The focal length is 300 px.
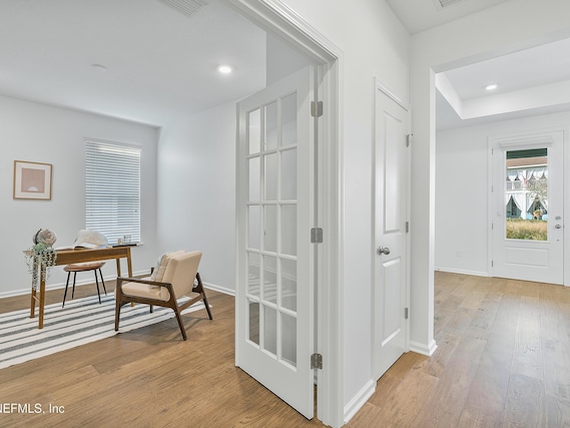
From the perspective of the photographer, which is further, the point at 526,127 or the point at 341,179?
the point at 526,127

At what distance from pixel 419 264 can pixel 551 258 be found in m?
3.80

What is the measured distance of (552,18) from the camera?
210 cm

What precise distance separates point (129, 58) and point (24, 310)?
10.5 ft

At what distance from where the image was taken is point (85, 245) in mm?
3334

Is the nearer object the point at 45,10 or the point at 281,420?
the point at 281,420

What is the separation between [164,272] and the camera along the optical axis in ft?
9.34

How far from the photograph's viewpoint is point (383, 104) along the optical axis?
217 cm

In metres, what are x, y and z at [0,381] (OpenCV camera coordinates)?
(-2.05, 1.20, 2.07)

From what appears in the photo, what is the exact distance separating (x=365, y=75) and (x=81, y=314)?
150 inches

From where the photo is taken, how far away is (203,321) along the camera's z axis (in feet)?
10.7

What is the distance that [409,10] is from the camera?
2322mm

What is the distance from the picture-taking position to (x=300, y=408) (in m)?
1.77

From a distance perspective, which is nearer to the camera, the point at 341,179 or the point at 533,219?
the point at 341,179

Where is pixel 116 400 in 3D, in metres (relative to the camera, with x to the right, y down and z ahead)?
(-1.10, 1.21, 1.90)

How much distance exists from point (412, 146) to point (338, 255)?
1465 mm

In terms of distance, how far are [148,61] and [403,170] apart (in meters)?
2.78

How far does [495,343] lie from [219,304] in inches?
117

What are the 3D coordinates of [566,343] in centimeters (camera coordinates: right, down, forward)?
(252, 116, 277)

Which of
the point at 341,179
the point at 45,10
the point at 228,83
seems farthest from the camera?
the point at 228,83

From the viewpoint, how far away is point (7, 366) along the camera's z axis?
7.41 feet

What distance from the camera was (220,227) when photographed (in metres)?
4.44

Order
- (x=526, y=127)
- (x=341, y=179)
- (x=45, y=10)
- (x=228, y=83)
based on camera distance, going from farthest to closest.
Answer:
1. (x=526, y=127)
2. (x=228, y=83)
3. (x=45, y=10)
4. (x=341, y=179)
